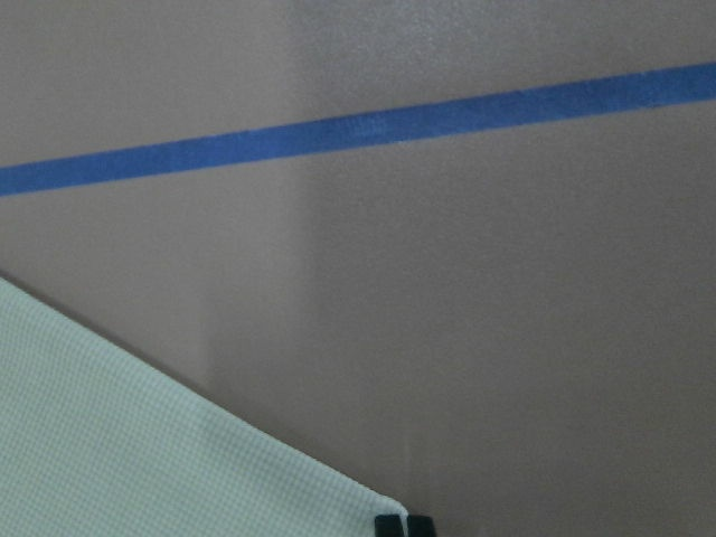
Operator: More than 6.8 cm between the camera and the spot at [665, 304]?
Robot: yep
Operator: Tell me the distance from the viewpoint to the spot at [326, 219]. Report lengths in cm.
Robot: about 15.9 cm
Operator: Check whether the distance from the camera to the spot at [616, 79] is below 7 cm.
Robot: nope
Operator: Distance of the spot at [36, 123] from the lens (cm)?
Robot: about 17.6 cm
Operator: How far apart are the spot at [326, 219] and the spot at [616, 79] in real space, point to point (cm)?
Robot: about 9.2 cm
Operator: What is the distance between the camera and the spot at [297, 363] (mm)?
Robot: about 161 mm
